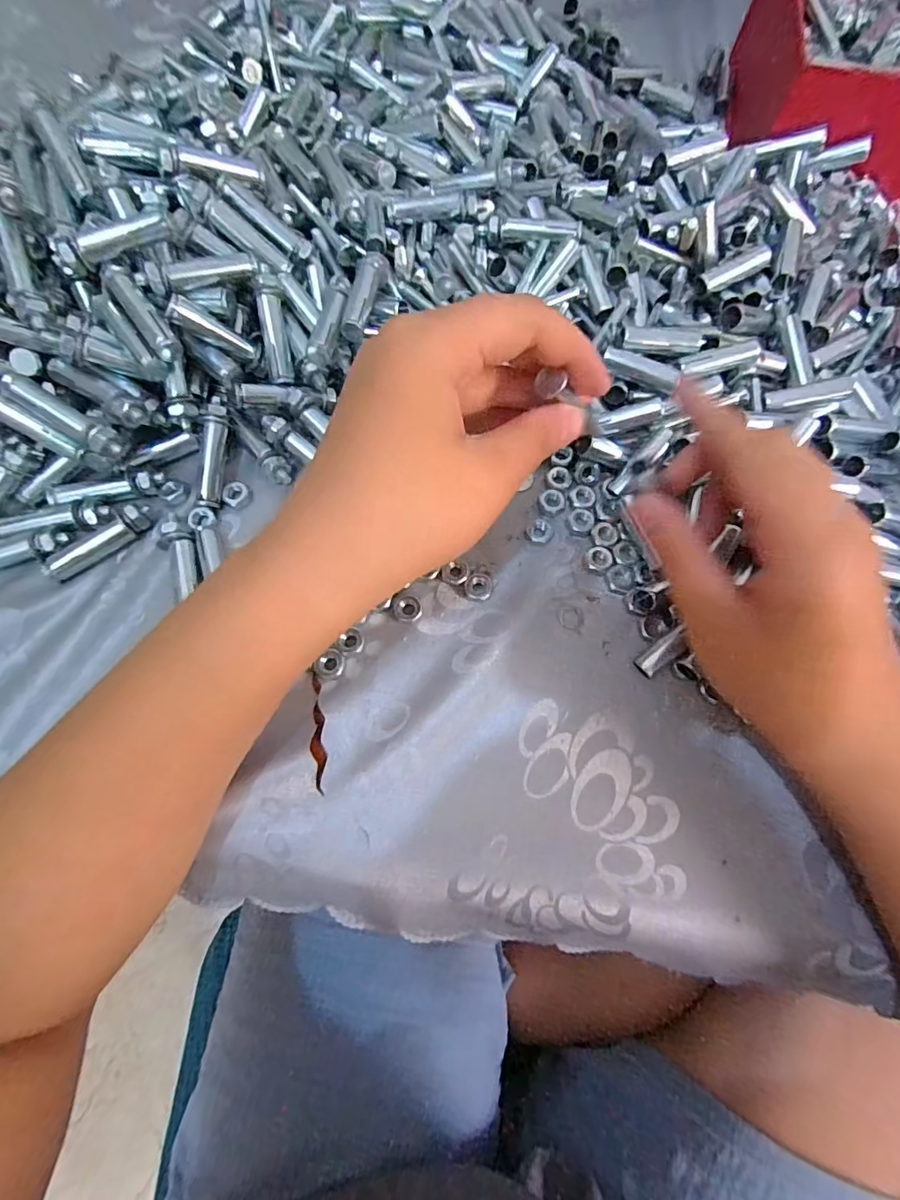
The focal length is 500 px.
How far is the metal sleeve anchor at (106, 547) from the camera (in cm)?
24.2
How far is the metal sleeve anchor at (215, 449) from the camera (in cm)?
25.1
